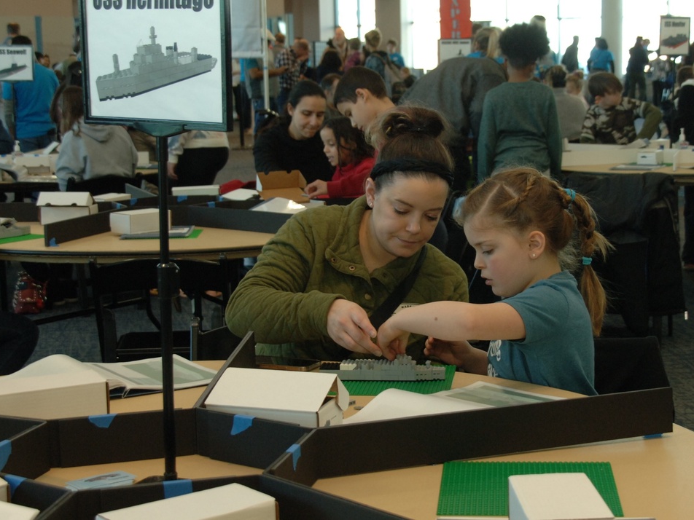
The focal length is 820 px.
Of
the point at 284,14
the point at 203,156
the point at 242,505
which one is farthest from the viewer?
the point at 284,14

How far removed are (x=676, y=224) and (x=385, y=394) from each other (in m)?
2.89

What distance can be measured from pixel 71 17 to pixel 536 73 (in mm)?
7857

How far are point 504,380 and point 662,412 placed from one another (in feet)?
1.17

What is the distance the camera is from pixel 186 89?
0.99 metres

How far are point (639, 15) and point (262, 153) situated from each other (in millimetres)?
14750

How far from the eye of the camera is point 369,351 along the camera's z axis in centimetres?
161

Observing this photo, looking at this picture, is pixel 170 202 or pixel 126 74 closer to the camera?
pixel 126 74

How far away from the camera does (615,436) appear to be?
128 centimetres

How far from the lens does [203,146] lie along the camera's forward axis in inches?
221

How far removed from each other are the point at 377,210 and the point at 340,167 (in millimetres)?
2180

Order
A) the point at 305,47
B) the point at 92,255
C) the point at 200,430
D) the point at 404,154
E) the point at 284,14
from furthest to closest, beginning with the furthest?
the point at 284,14 → the point at 305,47 → the point at 92,255 → the point at 404,154 → the point at 200,430

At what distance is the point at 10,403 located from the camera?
1247mm

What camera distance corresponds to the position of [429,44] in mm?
20279

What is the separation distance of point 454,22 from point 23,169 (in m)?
4.23

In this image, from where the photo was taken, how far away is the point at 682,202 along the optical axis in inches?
319

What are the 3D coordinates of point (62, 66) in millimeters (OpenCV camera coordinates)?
(-3657, -2487, 10527)

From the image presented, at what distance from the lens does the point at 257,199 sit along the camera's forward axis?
3995 millimetres

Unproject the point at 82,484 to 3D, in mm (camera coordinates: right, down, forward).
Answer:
(-359, 306, 1115)

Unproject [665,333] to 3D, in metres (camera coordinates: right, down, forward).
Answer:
(1.66, 0.38, 4.27)

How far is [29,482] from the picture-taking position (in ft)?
3.09

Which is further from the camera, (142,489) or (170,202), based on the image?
(170,202)
